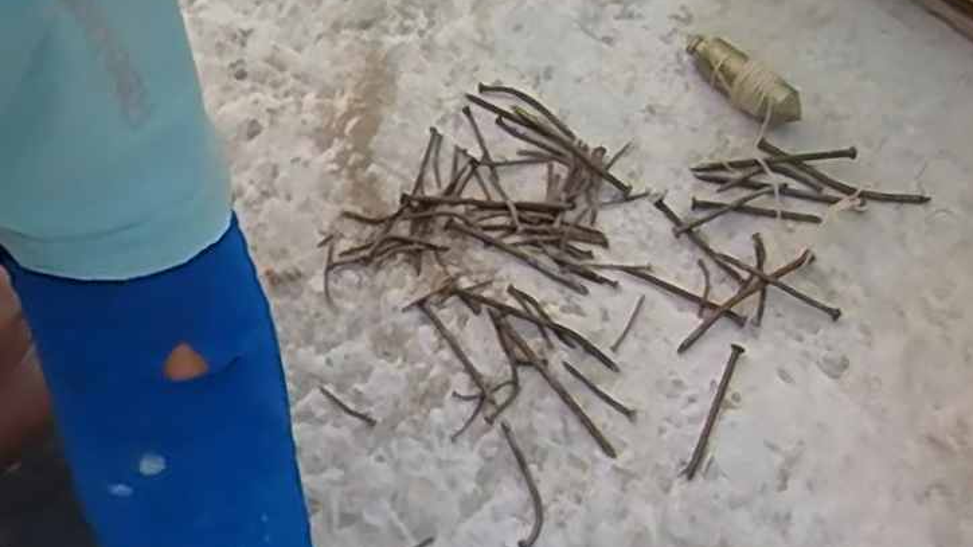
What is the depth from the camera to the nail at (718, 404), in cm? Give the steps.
Opposite edges: (739, 345), (687, 480)
True size parallel to the image plane ≈ 7.5 cm
Size in the image = √((739 − 687)² + (480 − 345)²) = 145 px
Focal length ≈ 870 px
Distance from the camera = focal length × true size ÷ size in the image = 870 × 7.5 ÷ 145 = 45.0 cm
